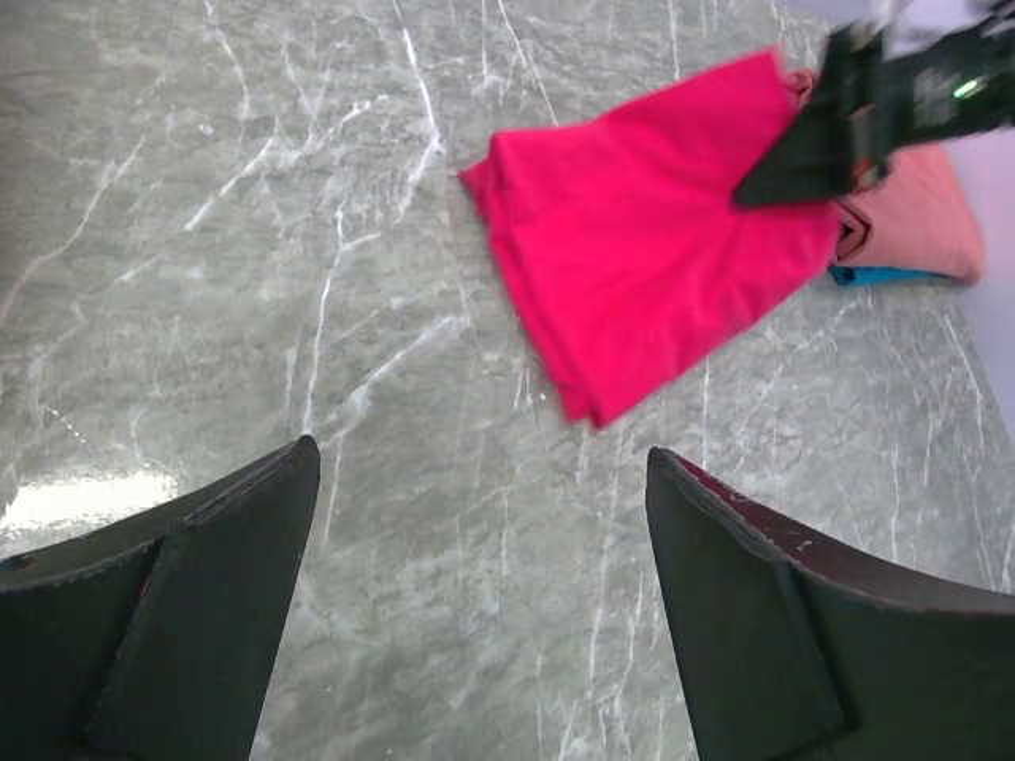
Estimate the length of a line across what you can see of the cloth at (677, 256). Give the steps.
Physical size ~ 18.3 cm
Edge pixels: (617, 109), (716, 348)
Size in pixels = sqrt((716 - 617)**2 + (348 - 109)**2) = 259 px
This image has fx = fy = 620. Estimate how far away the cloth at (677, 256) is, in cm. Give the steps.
Distance from the camera = focal length * physical size / size in pixels = 620 * 18.3 / 259 = 43.8 cm
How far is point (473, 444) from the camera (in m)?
0.38
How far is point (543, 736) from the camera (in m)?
0.34
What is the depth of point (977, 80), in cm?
34.6
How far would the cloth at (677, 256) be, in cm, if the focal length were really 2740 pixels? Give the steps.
Distance from the camera = focal length * physical size / size in pixels = 2740 * 18.3 / 259 = 193.6 cm
